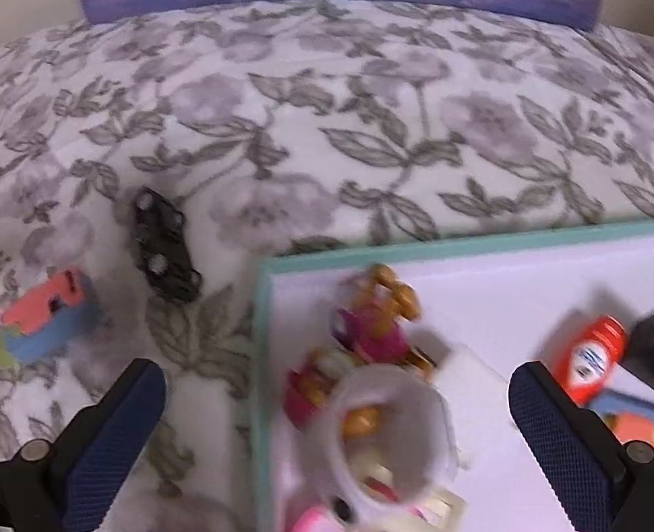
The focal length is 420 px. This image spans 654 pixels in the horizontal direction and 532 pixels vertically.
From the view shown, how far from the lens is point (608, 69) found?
0.985ft

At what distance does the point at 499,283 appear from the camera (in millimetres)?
216

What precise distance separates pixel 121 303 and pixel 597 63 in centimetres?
44.8

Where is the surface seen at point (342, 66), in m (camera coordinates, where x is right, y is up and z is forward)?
(0.012, 0.158, 0.304)

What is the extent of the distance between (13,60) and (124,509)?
1.786 feet

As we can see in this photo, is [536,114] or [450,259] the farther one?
[536,114]

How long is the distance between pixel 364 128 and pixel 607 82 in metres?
0.246

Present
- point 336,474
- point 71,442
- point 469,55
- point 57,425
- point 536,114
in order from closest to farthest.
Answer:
point 71,442 → point 336,474 → point 57,425 → point 536,114 → point 469,55

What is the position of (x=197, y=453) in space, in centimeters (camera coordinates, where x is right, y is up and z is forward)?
(-6.6, -9.6, 19.0)

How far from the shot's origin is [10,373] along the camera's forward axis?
0.683 ft

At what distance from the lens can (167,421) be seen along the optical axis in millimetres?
197

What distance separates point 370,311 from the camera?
0.186 meters

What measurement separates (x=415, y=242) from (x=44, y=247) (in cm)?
25.6

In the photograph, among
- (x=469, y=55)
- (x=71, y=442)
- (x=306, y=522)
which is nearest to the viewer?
(x=71, y=442)

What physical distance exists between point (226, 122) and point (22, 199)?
0.610 ft

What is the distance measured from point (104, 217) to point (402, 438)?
9.17 inches

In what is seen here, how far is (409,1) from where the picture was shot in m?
0.348

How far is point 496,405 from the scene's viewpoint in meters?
0.164

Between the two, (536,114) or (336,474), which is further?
(536,114)

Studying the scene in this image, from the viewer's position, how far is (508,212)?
0.784 feet

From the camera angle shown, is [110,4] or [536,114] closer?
[536,114]

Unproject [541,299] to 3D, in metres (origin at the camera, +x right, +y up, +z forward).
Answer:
(0.120, -0.020, 0.210)

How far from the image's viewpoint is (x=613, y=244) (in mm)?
209
